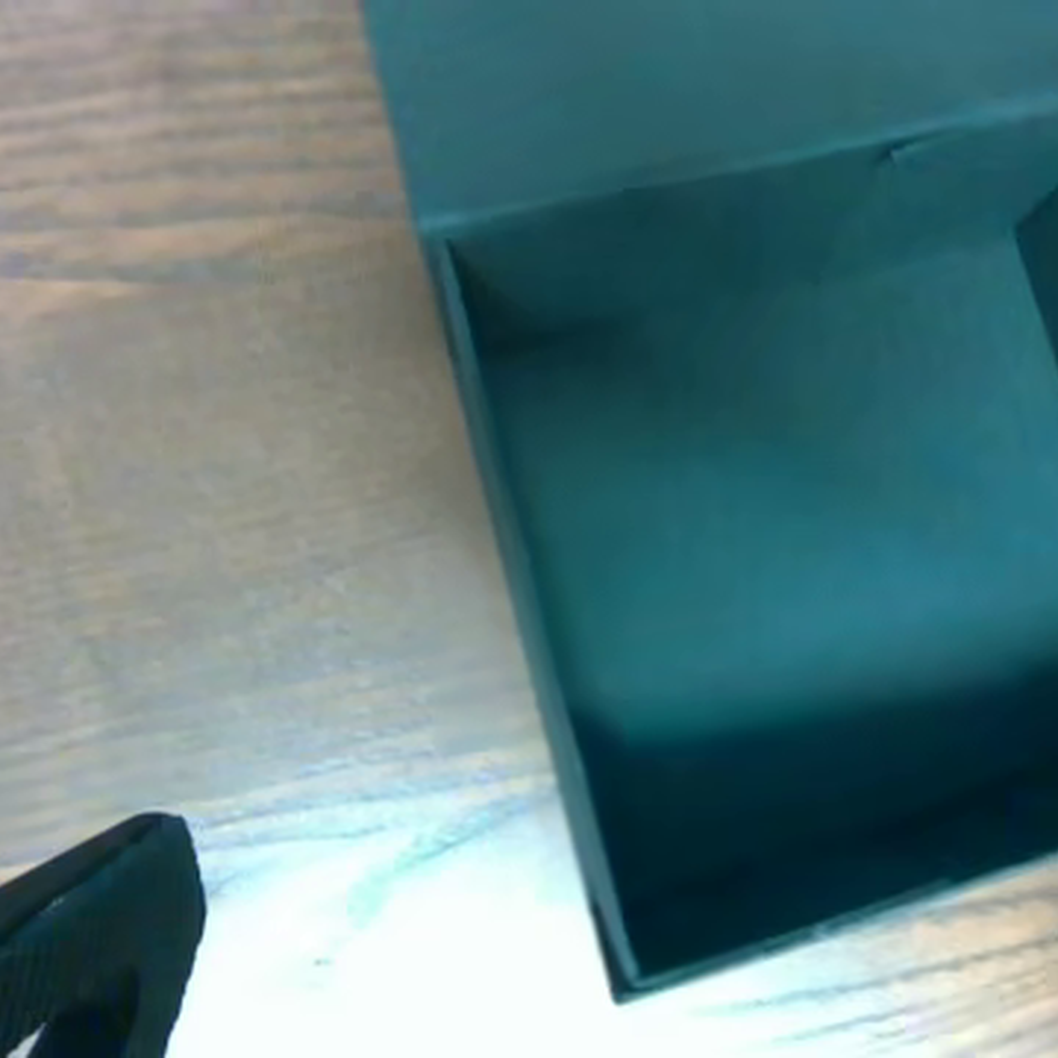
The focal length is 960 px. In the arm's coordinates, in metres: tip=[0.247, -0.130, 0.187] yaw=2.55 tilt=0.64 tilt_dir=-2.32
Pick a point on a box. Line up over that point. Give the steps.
Box: pixel (927, 621)
Where the gripper would land: (559, 771)
Offset right in the image: about 0.120 m
Offset up in the image: about 0.042 m
Image right, in the arm's axes = (cos(yaw), sin(yaw)) = (cos(2.55), sin(2.55)) = (-0.830, 0.558)
Image up, in the arm's axes = (-sin(yaw), cos(yaw)) = (-0.558, -0.830)
Move = offset right * image right + offset up * image up = 0.120 * (-0.830, 0.558) + 0.042 * (-0.558, -0.830) = (-0.123, 0.032) m
Target = tip + move = (0.247, -0.130) + (-0.123, 0.032) = (0.124, -0.098) m
Length of the move = sqrt((-0.123)^2 + 0.032^2) = 0.127 m
Already lined up (within 0.02 m)? 0.127 >= 0.02, so no
